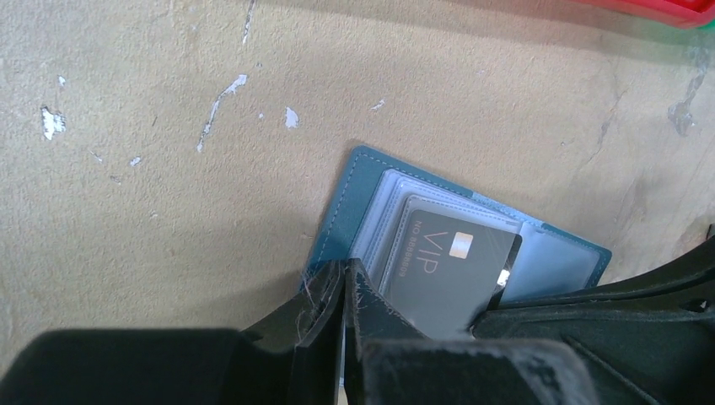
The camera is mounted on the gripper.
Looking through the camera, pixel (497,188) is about 18.6 centimeters away.
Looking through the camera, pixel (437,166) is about 16.7 centimeters away.
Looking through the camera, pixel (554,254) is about 18.7 centimeters away.
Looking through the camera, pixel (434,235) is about 16.0 centimeters away.
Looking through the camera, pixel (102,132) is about 11.0 centimeters away.
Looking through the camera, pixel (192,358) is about 3.1 centimeters away.
